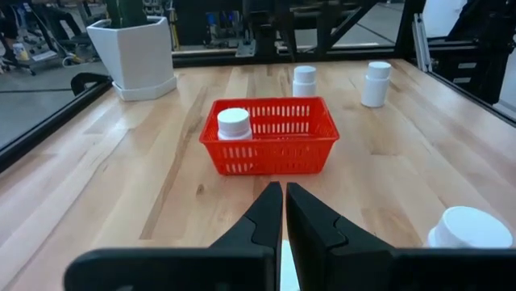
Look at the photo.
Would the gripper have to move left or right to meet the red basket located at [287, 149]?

Right.

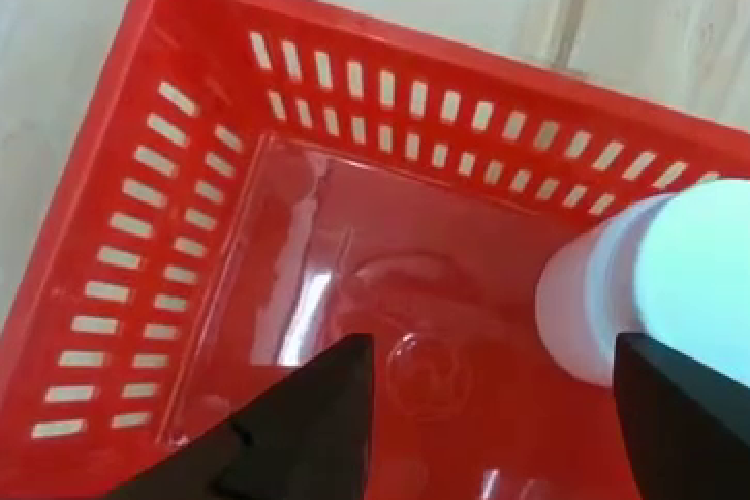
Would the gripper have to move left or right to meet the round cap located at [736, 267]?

Right.

